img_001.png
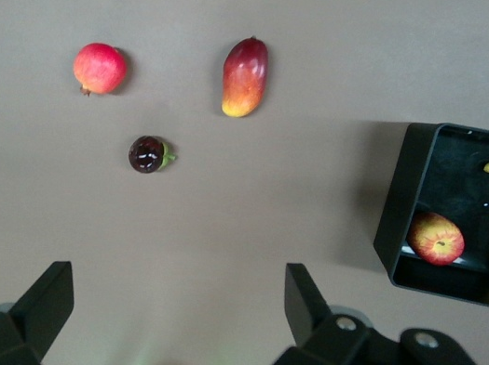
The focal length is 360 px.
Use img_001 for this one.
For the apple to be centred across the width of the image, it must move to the left.
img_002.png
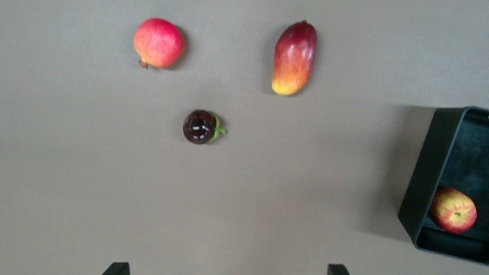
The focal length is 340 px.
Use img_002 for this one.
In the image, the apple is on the right.
